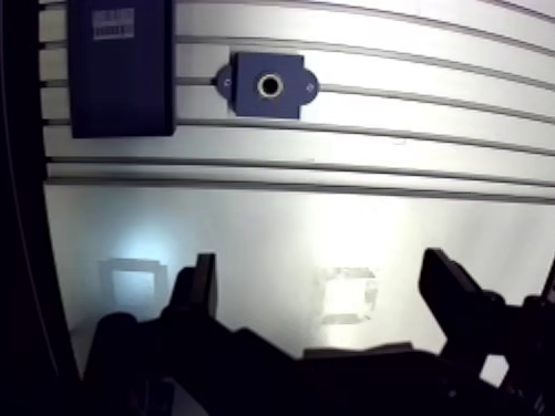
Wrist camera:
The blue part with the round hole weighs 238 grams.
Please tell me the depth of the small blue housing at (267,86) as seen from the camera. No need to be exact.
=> 47 centimeters
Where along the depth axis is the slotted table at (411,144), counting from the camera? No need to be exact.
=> 53 centimeters
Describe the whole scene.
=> A pale surface with long horizontal grooves holds a dark blue rectangular object with a label and a smaller blue part with a round hole and rounded tabs on both sides. Dark gripper fingers reach in from the bottom, and bright patches of light glare off the smooth area nearby.
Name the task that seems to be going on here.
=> Possibly picking up or assembling parts
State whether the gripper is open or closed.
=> The gripper is open, with its two fingers spread well apart.
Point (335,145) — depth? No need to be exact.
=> 53 centimeters
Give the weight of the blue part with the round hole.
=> 238 grams
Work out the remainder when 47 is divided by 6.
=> The remainder is 5.
